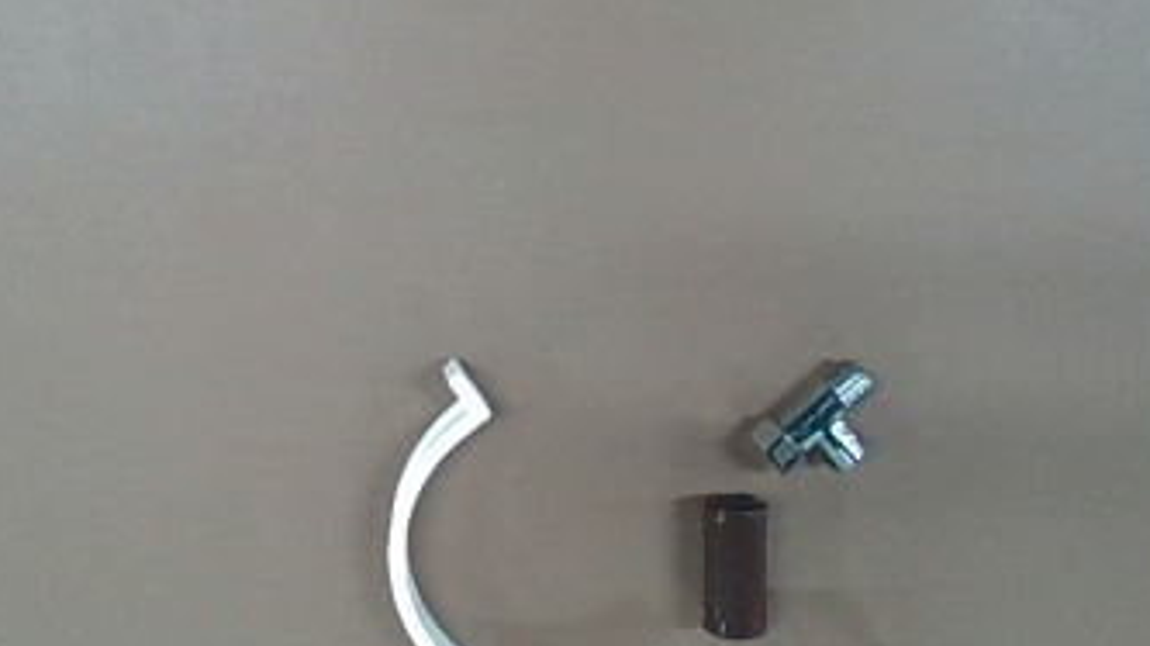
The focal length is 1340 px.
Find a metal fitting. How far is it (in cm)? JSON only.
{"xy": [813, 426], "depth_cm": 60.5}
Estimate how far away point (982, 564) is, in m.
0.633
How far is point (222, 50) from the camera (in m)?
0.600
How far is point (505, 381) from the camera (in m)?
0.618
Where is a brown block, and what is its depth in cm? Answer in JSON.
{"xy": [737, 564], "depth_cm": 60.6}
